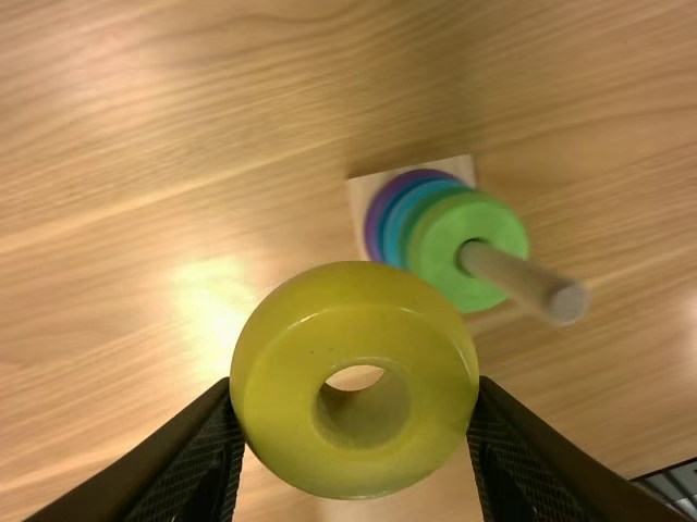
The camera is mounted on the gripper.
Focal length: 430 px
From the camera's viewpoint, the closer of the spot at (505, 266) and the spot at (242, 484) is the spot at (505, 266).
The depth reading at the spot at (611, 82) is 29 centimeters.
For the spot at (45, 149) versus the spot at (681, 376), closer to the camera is the spot at (45, 149).
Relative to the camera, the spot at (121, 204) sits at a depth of 28 centimeters.
